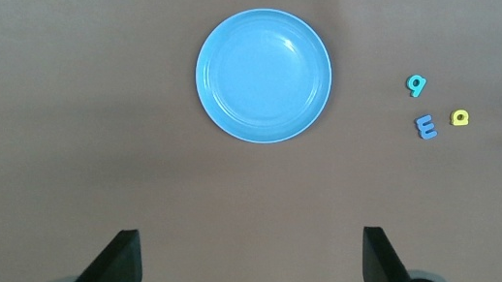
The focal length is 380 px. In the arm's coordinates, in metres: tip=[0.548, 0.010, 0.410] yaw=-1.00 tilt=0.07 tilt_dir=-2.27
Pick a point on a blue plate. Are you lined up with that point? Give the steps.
Blue plate: at (265, 74)
Where the gripper would land: (265, 92)
Gap right in the image ≈ 0.000 m
Gap up in the image ≈ 0.028 m
Image right, in the arm's axes = (cos(yaw), sin(yaw)) = (cos(-1.00), sin(-1.00)) = (0.540, -0.841)
Image up, in the arm's axes = (-sin(yaw), cos(yaw)) = (0.841, 0.540)
Move = gap right × image right + gap up × image up = 0.000 × (0.540, -0.841) + 0.028 × (0.841, 0.540) = (0.024, 0.015) m
Target = tip + move = (0.548, 0.010) + (0.024, 0.015) = (0.572, 0.025) m
Length of the move = √(0.024² + 0.015²) = 0.028 m
Lined up (within 0.02 m)? 0.028 ≥ 0.02, so no
